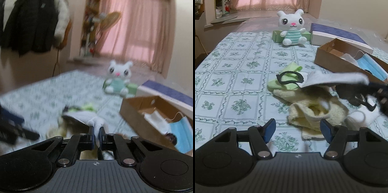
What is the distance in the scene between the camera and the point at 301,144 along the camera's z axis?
21.4 centimetres

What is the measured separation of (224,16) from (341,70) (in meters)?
1.651

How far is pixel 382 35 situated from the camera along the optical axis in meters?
1.207

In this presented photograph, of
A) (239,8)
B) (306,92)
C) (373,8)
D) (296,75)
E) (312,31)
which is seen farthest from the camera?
(239,8)

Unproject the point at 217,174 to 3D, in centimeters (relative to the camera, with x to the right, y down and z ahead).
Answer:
(-3.8, 4.0, 4.0)

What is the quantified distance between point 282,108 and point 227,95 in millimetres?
155

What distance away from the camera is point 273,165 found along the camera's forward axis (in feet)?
0.168

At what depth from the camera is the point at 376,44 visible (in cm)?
79.9

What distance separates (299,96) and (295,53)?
27.6cm

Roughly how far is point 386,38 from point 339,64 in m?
1.825

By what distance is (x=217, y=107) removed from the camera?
24.6 cm

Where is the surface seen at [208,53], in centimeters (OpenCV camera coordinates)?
(-121.5, -60.5, 127.1)

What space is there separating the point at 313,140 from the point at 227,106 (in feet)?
0.703

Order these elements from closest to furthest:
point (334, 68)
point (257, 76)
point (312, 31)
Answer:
1. point (257, 76)
2. point (334, 68)
3. point (312, 31)

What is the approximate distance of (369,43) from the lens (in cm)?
76.1

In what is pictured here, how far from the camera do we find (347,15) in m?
1.066

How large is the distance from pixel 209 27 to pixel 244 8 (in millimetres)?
829

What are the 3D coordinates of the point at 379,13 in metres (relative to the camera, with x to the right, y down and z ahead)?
(1.236, -1.183, 0.957)

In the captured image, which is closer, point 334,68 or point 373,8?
point 334,68

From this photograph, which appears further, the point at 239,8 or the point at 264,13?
the point at 239,8

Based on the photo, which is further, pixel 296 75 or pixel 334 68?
pixel 334 68

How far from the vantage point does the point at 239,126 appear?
0.224 meters

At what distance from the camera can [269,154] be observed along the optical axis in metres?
0.063
